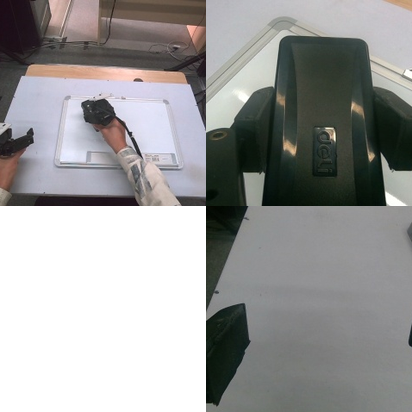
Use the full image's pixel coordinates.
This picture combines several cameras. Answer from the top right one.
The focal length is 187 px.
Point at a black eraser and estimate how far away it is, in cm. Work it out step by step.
Location: (321, 124)
Edge pixels: (274, 120), (373, 120)
Apparent size = 373 − 274 = 99 px
Actual size ≈ 4.2 cm
Depth = focal length × actual size / apparent size = 187 × 4.2 / 99 = 7.9 cm
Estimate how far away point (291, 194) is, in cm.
6.7
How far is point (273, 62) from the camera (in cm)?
19.0
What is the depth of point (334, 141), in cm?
7.4
